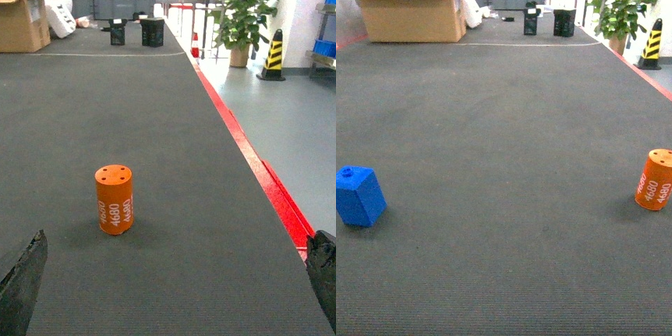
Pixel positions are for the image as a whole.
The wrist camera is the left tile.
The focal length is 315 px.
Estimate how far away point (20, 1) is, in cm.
140.1
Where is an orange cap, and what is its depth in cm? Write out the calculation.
Location: (114, 200)
Endpoints: (112, 164), (116, 234)
Apparent size = sqrt((116 - 112)**2 + (234 - 164)**2) = 70 px
Physical size ~ 9.0 cm
Distance = focal length * physical size / apparent size = 315 * 9.0 / 70 = 40.5 cm
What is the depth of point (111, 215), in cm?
38.9
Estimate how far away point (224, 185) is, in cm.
50.9
